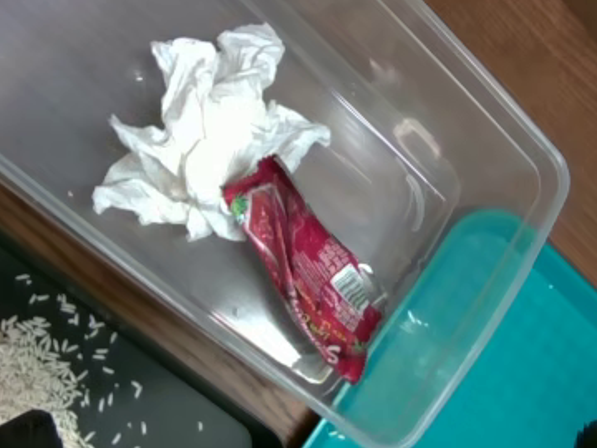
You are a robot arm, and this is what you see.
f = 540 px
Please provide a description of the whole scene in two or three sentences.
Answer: A clear plastic container holding a crumpled white tissue and a crumpled red wrapper rests on a brown wood-grained surface. A black tray with white, rice-like grains is at the lower left, and a teal tray or similar flat object lies at the lower right, partly visible through the container. Small dark parts, probably the gripper's fingertips, appear at the lower edges of the image.
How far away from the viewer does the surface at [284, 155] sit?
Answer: ~31.2 cm
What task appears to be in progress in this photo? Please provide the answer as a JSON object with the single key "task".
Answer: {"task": "possibly collecting or sorting discarded items using a clear plastic container"}
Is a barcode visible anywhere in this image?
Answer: Yes, a barcode is visible on the red wrapper.
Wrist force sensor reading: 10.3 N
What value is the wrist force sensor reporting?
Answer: 10.3 N
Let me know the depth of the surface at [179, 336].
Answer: ~31.4 cm
